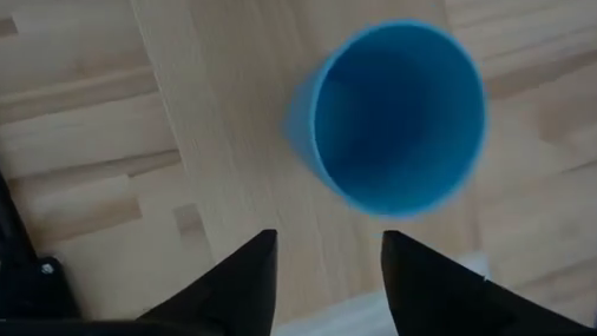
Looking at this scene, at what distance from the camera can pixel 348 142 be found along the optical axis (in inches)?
9.81

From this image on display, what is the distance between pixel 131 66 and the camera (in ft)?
1.14

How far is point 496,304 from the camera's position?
6.3 cm

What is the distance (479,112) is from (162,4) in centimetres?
17.4

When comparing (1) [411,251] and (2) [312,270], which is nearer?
(1) [411,251]

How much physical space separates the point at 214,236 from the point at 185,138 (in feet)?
0.21

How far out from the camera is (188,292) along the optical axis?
0.07m

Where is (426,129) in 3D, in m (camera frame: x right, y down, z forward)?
(0.063, -0.019, 0.188)

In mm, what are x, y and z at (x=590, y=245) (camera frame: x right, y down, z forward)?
(394, 105, 507)

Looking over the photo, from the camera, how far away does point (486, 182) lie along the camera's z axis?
0.45 metres

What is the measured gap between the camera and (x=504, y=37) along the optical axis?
0.43 m

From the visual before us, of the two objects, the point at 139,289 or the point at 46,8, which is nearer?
the point at 46,8

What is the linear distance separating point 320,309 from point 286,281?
1.36 inches

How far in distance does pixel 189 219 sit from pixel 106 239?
0.261 ft

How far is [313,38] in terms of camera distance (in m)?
0.23

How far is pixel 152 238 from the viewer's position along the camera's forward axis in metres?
0.37

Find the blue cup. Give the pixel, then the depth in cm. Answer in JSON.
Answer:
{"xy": [395, 118], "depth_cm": 21.3}

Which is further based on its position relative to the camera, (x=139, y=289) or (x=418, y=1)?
(x=139, y=289)
